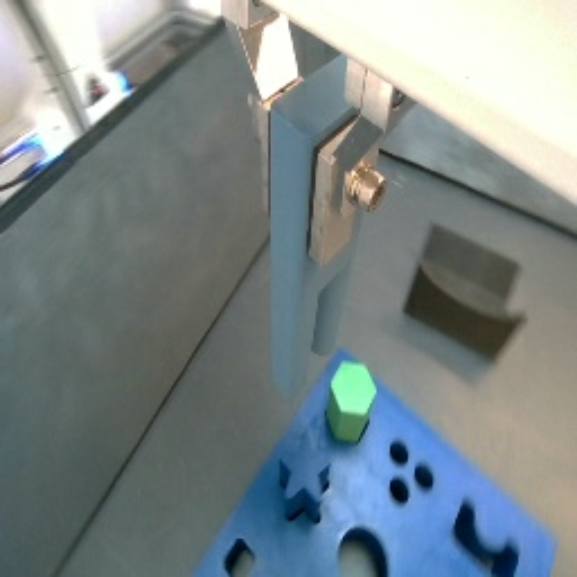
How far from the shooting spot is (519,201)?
54.6 cm

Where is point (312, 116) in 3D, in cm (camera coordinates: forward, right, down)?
(11.9, 1.0, -4.4)

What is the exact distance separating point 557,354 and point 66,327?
57.4cm

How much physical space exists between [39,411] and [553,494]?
52.4cm

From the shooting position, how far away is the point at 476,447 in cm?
38.9

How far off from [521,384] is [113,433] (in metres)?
0.475

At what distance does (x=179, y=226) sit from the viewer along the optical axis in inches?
17.43

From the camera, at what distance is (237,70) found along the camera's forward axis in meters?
0.514

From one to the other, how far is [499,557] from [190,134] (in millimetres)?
482

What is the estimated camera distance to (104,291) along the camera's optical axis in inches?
15.08

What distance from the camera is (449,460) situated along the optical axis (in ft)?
1.097

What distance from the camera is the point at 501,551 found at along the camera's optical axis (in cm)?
31.0

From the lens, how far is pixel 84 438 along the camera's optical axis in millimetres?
362

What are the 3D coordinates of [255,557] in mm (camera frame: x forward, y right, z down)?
(302, -22, 173)

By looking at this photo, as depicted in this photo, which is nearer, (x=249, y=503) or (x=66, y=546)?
(x=249, y=503)

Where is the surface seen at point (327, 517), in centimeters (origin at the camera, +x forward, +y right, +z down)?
(31.5, 4.1, 15.2)

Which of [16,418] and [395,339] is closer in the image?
[16,418]

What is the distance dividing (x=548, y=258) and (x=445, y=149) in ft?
0.646

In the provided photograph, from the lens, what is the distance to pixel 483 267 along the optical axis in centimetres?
47.7

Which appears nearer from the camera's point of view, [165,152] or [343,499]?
[343,499]

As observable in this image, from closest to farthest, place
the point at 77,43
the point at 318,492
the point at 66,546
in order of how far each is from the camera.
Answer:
1. the point at 318,492
2. the point at 66,546
3. the point at 77,43

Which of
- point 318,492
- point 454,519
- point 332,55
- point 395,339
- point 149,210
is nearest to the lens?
point 318,492

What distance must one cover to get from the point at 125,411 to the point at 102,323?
0.077m
